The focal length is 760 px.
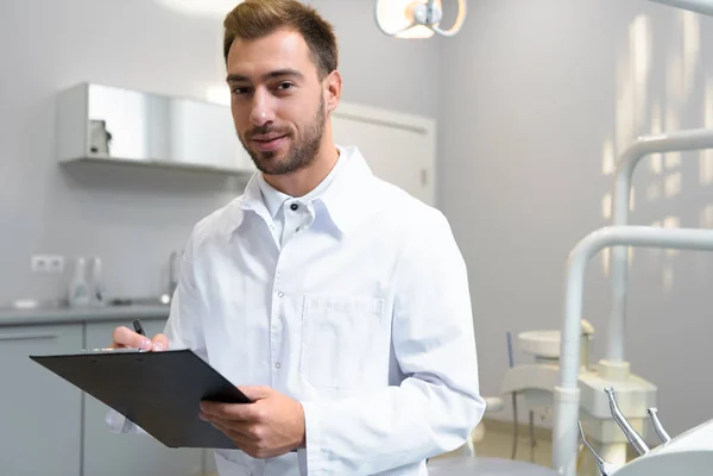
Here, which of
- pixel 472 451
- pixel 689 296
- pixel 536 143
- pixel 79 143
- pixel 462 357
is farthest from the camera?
pixel 536 143

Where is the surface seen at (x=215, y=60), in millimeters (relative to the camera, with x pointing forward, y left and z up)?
(4484, 831, 1049)

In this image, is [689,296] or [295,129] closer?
[295,129]

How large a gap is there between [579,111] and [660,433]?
450cm

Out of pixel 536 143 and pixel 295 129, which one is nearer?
pixel 295 129

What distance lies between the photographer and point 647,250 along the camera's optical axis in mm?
4656

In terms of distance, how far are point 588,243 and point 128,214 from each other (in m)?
2.97

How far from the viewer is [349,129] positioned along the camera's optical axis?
5.11m

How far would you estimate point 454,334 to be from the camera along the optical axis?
1.18 m

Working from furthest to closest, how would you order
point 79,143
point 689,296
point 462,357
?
point 689,296 → point 79,143 → point 462,357

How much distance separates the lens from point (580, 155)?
5.04 meters

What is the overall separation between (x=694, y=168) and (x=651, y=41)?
2.85 ft

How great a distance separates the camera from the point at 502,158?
5461 mm

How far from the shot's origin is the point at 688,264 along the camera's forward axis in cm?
447

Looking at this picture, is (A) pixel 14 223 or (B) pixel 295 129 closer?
(B) pixel 295 129

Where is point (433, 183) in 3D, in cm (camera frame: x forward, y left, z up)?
(577, -58, 41)

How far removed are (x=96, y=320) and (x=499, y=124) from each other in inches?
128

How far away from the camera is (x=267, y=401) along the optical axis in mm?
1031

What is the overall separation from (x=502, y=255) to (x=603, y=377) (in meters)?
3.46

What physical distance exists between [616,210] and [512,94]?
3.68m

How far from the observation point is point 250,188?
1382 mm

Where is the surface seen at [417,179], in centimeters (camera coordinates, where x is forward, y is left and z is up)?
(564, -45, 44)

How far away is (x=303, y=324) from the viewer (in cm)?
125
